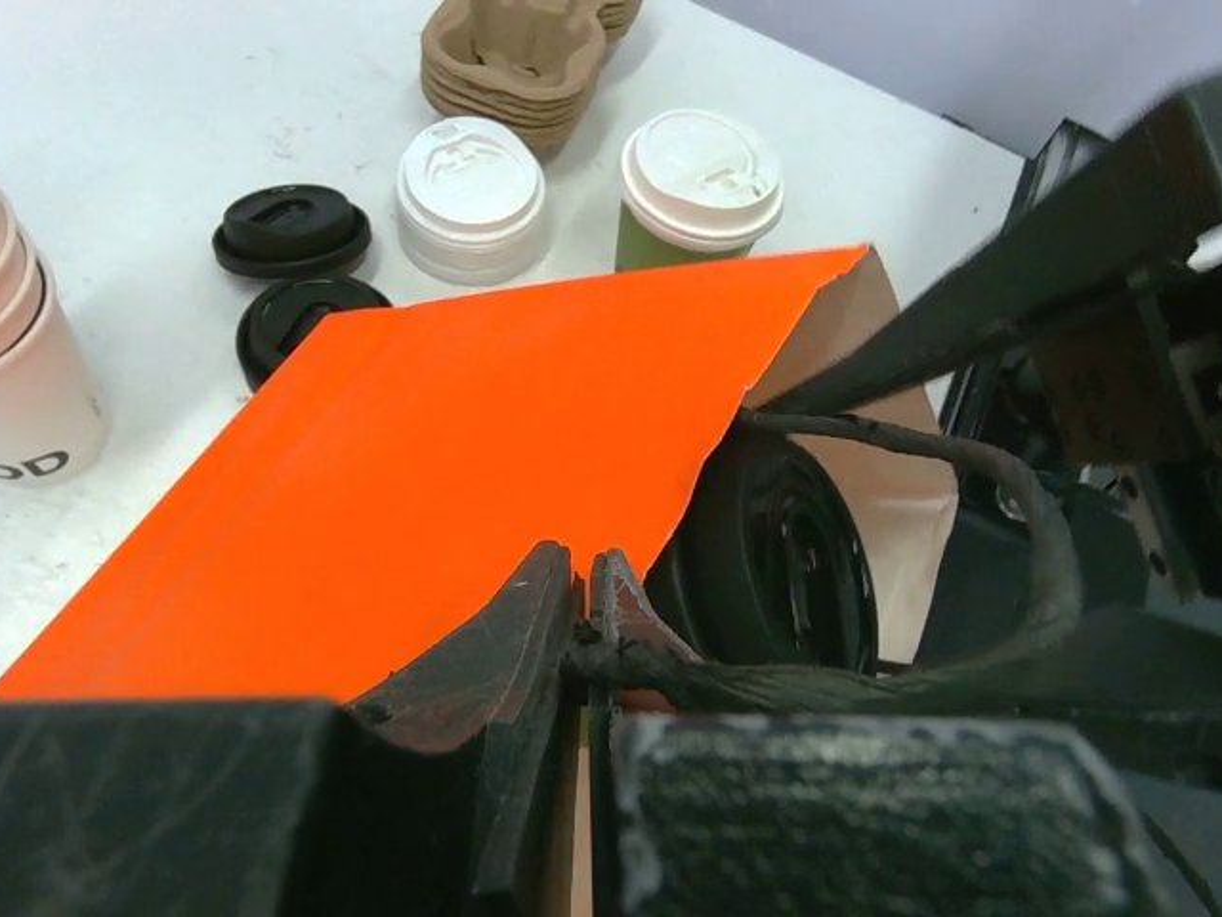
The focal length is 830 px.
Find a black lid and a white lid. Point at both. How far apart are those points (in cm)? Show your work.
Black lid: pixel (281, 316), depth ≈ 44.7 cm
White lid: pixel (703, 191), depth ≈ 41.6 cm
Difference across the image ≈ 23.3 cm
Depth difference = 44.7 − 41.6 = 3.1 cm
Total distance = √(difference across the image² + depth difference²) = √(23.3² + 3.1²) = 23.5 cm
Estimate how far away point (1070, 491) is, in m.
0.51
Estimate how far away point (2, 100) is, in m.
0.52
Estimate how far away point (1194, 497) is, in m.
0.19
